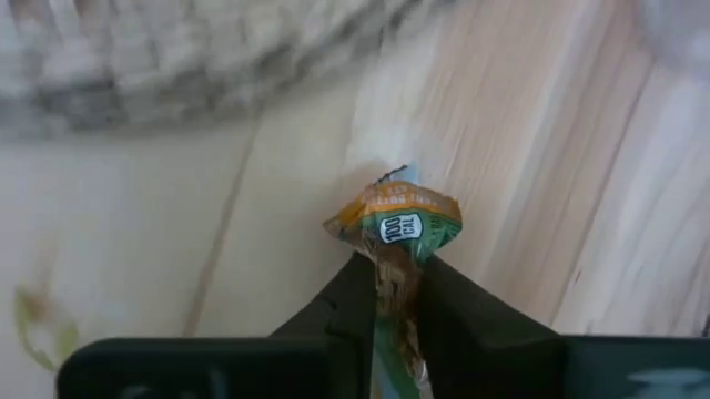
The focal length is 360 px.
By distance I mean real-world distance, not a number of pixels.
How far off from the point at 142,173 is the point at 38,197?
3.0 cm

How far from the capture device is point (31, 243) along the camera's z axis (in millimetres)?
107

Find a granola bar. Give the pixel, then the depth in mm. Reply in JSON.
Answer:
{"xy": [395, 226], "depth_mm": 97}

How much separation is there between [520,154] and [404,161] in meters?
0.045

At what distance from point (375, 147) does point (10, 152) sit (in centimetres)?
10.9

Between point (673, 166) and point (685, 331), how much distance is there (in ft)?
0.229

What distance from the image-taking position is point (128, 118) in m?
0.104

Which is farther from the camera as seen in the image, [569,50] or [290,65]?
[569,50]

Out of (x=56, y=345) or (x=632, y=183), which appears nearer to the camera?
(x=56, y=345)

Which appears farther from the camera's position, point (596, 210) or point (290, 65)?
point (596, 210)

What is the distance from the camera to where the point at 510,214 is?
134 mm

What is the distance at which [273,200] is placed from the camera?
0.120 meters

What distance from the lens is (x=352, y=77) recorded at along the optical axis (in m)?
0.116

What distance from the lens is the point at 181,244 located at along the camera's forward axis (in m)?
0.115

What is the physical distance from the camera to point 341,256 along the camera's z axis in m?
0.124

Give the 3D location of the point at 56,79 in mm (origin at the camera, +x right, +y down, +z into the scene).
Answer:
(-81, -33, 96)

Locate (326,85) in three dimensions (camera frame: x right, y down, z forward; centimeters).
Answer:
(-0.9, -3.7, 11.4)

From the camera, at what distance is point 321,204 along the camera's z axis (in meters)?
0.122
